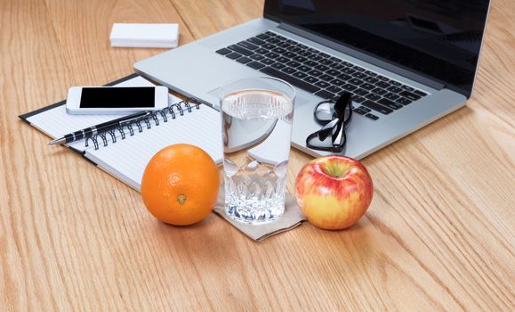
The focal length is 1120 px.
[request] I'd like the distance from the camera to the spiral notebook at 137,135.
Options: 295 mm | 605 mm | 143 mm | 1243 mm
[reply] 1243 mm
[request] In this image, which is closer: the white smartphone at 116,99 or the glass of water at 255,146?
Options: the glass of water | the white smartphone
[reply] the glass of water
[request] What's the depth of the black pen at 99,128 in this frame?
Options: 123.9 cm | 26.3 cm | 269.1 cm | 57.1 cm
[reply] 123.9 cm
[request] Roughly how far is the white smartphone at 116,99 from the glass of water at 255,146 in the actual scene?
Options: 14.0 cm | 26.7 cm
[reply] 26.7 cm
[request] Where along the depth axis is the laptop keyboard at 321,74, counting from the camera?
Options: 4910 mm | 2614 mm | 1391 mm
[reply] 1391 mm
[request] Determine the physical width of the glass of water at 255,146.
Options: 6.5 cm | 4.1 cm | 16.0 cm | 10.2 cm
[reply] 6.5 cm
